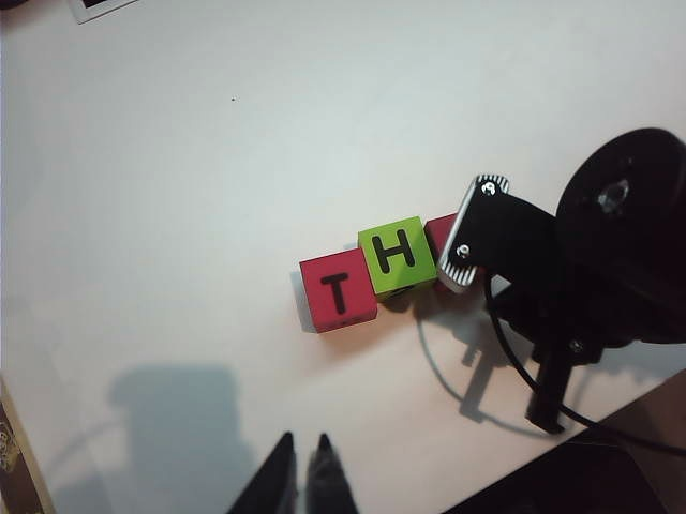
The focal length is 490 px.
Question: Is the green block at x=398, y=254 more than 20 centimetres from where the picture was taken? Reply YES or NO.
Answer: YES.

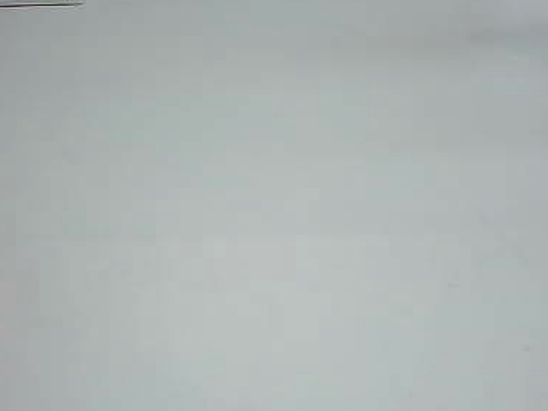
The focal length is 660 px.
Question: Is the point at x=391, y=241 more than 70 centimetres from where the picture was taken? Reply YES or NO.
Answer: NO.

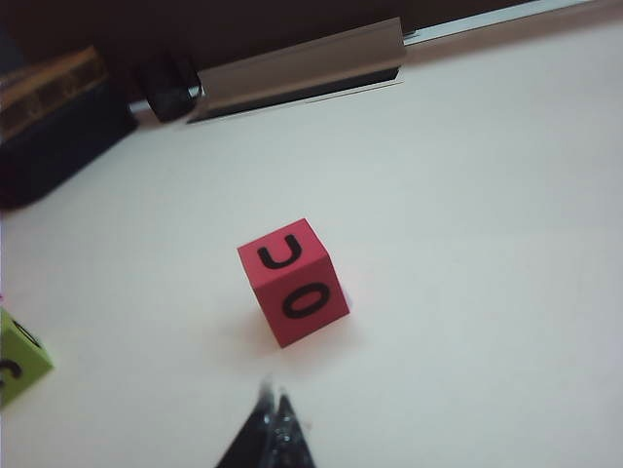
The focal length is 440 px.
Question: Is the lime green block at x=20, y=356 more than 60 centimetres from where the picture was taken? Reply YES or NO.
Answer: NO.

